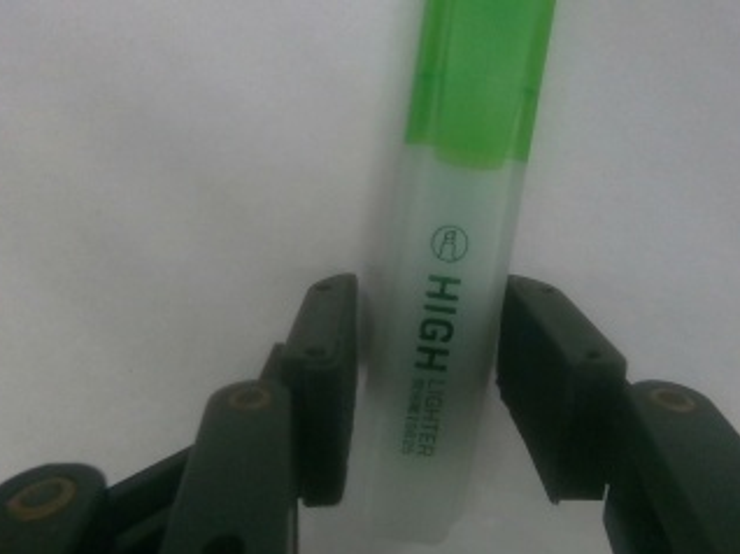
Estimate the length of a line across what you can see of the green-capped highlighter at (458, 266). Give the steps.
Actual size ≈ 2.1 cm
Endpoints: (391, 255), (506, 274)
Size in the image = √((506 − 391)² + (274 − 255)²) = 117 px
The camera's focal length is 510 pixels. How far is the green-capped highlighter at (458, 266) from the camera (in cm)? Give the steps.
Depth = focal length × actual size / size in the image = 510 × 2.1 / 117 = 9.2 cm
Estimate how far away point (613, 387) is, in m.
0.069
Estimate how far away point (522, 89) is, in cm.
8.6
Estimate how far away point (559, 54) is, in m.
0.113
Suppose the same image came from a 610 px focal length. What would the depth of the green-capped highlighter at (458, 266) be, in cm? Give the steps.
Depth = focal length × actual size / size in the image = 610 × 2.1 / 117 = 10.9 cm
